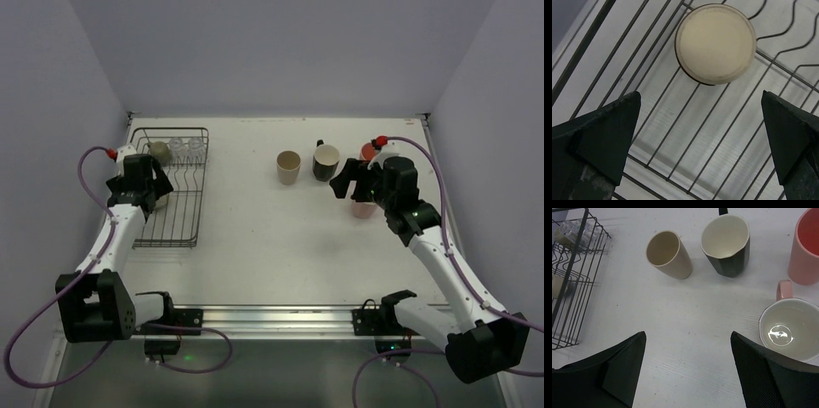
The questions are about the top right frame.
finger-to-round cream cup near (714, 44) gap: 0.05 meters
